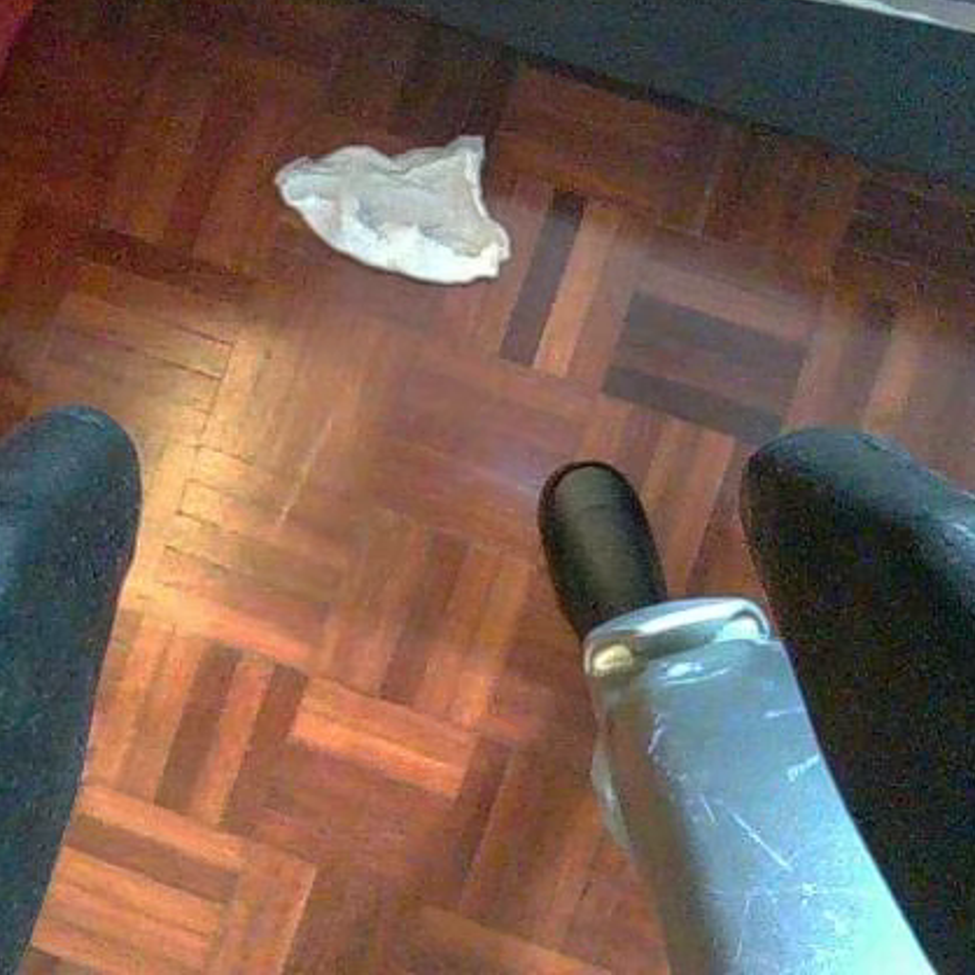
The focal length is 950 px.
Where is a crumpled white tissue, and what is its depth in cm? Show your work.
Location: (402, 211)
Edges: (303, 223), (487, 208)
Apparent span = sqrt((487 - 303)**2 + (223 - 208)**2) = 185 px
Real span ~ 13.1 cm
Depth = focal length * real span / apparent span = 950 * 13.1 / 185 = 67.3 cm
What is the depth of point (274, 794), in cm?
68.8
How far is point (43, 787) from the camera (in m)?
0.071
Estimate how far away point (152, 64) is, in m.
0.696
